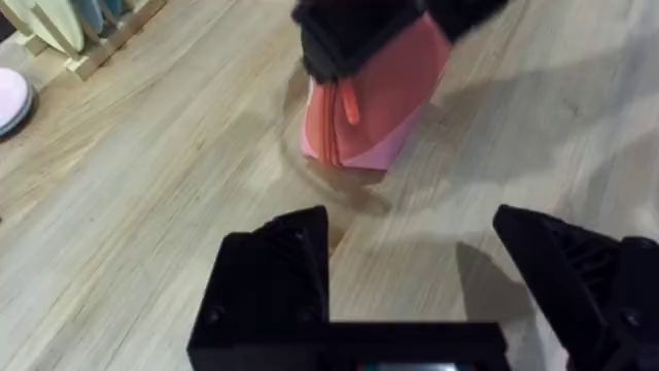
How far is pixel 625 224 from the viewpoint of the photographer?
11.01 inches

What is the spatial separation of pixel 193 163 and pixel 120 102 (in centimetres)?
10.2

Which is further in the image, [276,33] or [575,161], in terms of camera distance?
[276,33]

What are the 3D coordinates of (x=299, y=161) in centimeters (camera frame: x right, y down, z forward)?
(-2.3, -2.3, 31.2)

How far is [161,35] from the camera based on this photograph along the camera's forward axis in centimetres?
38.3

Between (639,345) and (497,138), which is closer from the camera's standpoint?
(639,345)

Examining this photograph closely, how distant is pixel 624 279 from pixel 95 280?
1.010ft

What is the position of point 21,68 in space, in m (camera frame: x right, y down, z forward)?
(-0.300, -0.119, 0.368)

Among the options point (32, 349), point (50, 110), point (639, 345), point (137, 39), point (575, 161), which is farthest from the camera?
point (137, 39)

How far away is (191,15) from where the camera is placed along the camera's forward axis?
395 millimetres

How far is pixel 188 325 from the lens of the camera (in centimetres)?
25.8

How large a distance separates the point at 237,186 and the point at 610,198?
29.2cm

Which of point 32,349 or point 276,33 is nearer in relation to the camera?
point 32,349

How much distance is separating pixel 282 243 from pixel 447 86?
0.246m

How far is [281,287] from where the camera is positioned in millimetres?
149

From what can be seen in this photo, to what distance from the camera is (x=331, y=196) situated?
29.7 centimetres

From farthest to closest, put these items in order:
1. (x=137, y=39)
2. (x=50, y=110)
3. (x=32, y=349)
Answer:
(x=137, y=39) > (x=50, y=110) > (x=32, y=349)

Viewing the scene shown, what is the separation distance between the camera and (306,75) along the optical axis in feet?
1.158

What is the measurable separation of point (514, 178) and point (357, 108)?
0.146 m

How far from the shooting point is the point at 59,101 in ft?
1.144

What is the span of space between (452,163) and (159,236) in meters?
0.239

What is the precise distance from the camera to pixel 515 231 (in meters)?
0.169

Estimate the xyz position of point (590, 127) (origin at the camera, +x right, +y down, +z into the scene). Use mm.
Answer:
(224, -53, 319)
